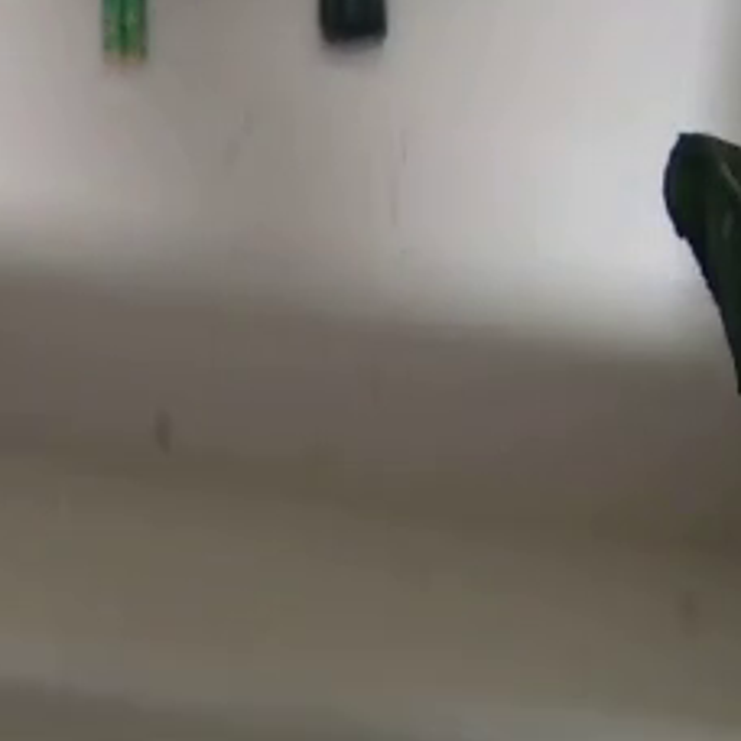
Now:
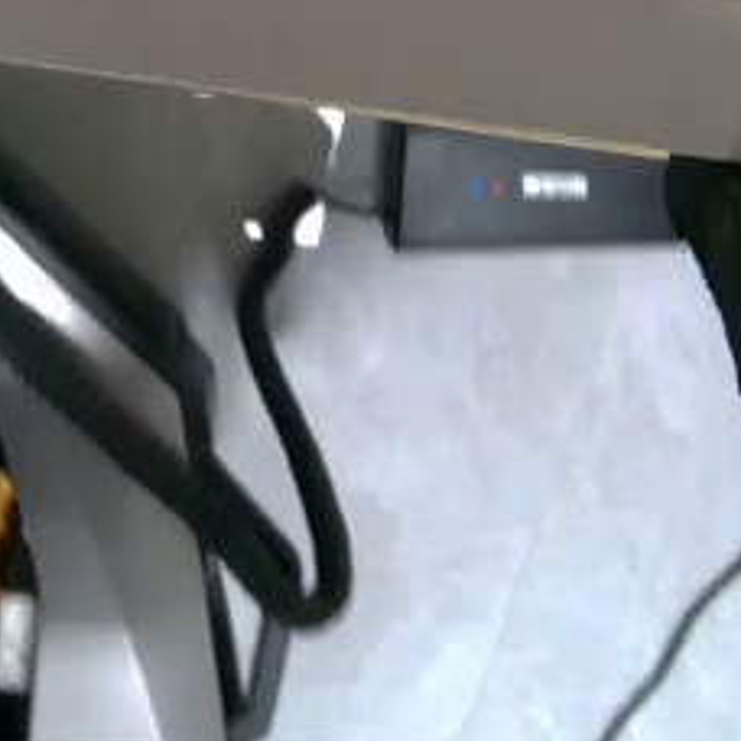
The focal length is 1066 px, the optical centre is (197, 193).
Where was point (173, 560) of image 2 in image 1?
out of view
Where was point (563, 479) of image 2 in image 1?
out of view
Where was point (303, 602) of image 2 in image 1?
out of view
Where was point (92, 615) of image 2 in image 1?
out of view
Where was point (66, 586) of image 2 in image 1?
out of view
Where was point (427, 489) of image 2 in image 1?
out of view
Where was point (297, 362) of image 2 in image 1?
out of view
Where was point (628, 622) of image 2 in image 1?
out of view
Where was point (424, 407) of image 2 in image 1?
out of view
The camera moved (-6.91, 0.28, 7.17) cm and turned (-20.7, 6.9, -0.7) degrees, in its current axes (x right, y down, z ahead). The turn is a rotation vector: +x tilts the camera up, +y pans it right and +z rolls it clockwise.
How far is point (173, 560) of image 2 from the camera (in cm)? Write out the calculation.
In image 1: out of view, so can't triangulate
Estimated depth ≈ 51.8 cm
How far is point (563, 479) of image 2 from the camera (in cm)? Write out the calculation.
In image 1: out of view, so can't triangulate
Estimated depth ≈ 81.1 cm
